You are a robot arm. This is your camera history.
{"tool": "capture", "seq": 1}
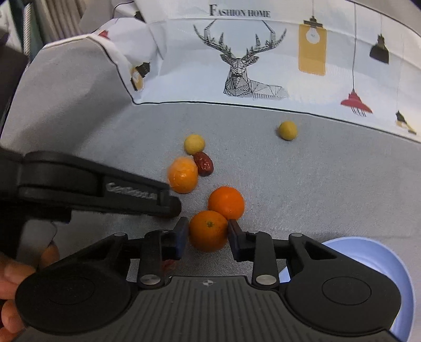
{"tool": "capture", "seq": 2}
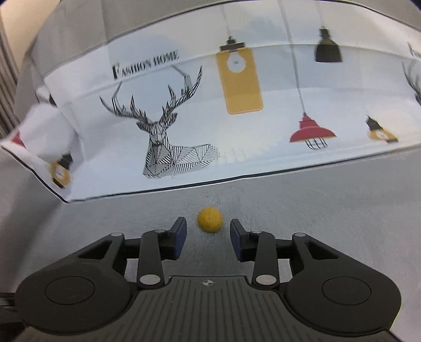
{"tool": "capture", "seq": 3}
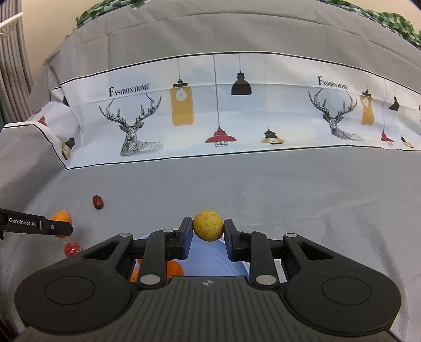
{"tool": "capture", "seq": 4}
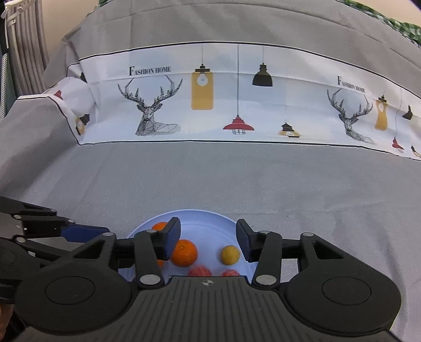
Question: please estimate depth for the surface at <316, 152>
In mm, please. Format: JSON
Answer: {"estimate_mm": 420}

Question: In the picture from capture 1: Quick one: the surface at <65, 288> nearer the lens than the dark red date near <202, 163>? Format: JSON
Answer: {"estimate": true}

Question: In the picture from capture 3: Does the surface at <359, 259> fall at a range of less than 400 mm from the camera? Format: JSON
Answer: {"estimate": true}

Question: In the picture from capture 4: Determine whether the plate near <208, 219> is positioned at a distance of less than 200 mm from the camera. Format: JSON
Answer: {"estimate": false}

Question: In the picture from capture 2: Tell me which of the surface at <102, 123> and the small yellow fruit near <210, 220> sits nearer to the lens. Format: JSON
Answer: {"estimate": "small yellow fruit near <210, 220>"}

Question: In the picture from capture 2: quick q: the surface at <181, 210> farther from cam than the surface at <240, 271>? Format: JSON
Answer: {"estimate": true}

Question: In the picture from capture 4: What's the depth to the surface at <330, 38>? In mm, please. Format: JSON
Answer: {"estimate_mm": 378}

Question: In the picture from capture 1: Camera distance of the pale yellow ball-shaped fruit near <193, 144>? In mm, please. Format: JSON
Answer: {"estimate_mm": 249}

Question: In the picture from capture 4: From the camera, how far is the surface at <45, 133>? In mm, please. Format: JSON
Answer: {"estimate_mm": 336}

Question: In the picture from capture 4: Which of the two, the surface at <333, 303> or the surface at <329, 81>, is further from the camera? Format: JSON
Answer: {"estimate": "surface at <329, 81>"}

